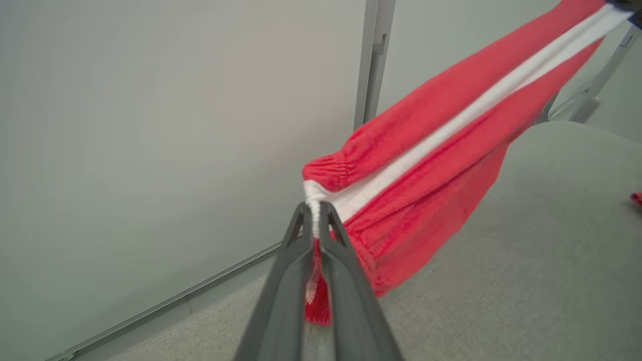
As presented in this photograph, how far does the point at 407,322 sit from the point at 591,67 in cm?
121.0

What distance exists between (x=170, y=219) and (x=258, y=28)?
1.064 ft

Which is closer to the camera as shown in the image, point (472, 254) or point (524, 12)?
point (472, 254)

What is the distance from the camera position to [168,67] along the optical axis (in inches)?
11.29

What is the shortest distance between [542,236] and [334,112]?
357mm

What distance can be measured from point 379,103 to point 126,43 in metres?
0.436

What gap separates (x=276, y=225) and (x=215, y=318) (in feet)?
1.016

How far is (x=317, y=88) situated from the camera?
415mm

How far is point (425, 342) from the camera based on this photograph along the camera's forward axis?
21.0cm

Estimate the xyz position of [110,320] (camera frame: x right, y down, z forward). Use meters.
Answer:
(-0.398, 0.275, 0.451)

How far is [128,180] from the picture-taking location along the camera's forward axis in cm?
33.6

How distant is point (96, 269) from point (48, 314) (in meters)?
0.118

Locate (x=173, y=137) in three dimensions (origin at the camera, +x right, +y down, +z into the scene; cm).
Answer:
(-19.9, -5.3, 33.6)

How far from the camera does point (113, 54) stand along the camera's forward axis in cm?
25.3

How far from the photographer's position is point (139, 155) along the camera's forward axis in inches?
12.78

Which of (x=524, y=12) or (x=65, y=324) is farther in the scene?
(x=524, y=12)

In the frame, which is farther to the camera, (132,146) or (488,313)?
(132,146)

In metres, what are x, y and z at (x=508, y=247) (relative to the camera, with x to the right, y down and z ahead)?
(0.220, 0.083, 0.283)

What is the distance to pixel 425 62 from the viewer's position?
0.525 meters

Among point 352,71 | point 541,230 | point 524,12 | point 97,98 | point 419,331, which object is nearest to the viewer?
point 419,331

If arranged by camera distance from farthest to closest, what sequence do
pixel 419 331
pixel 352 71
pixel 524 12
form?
pixel 524 12
pixel 352 71
pixel 419 331

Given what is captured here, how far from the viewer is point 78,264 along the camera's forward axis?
365mm

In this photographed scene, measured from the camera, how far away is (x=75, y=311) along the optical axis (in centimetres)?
40.4
